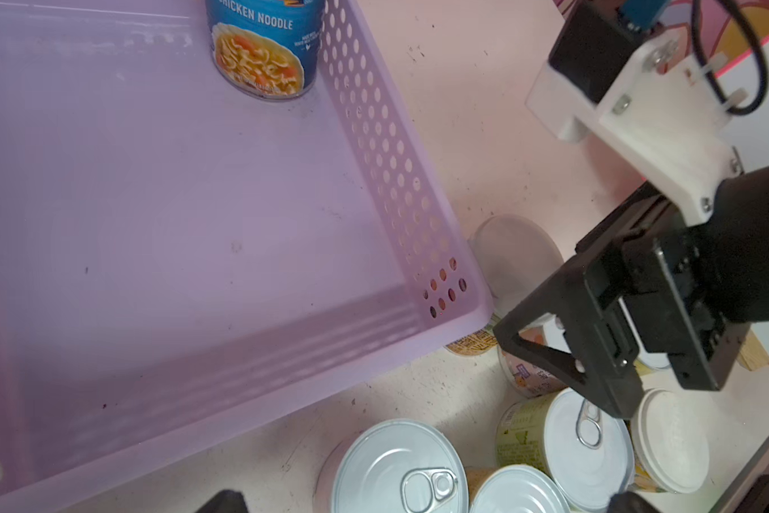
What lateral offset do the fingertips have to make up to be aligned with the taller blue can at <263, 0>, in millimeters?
left by 110
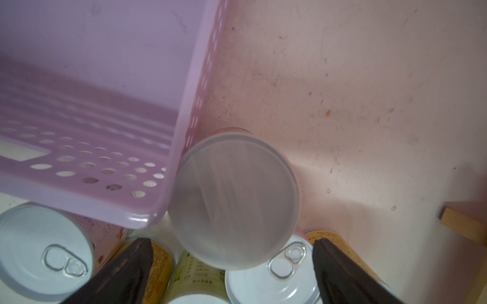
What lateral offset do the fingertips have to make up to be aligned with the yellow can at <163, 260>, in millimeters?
left by 78
